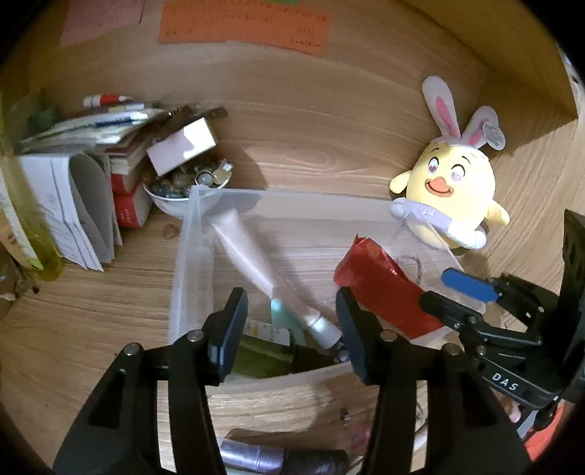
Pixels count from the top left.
the green bottle @ (263, 356) vs the spot at (460, 233) farther:
the spot at (460, 233)
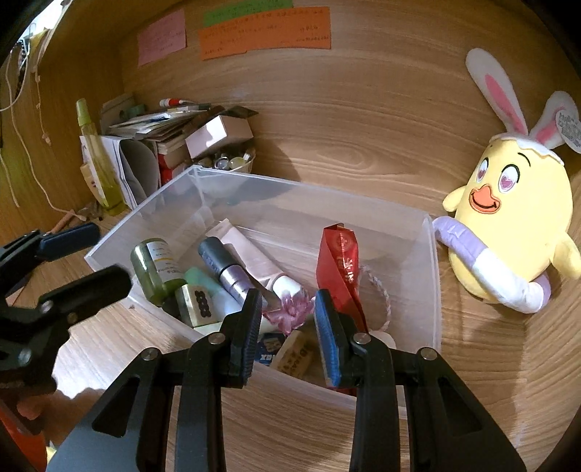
the glossy red foil packet @ (337, 264) vs the pale mint tube @ (204, 281) farther:
the pale mint tube
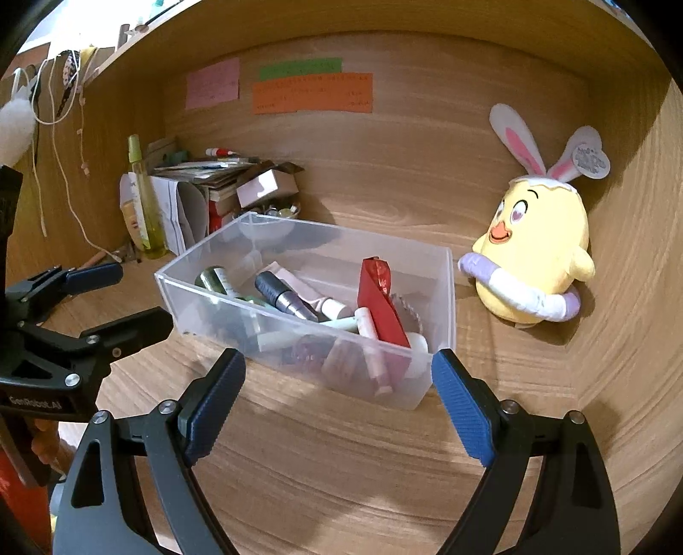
the yellow-green spray bottle @ (143, 201) vs the red packet @ (380, 295) farther:
the yellow-green spray bottle
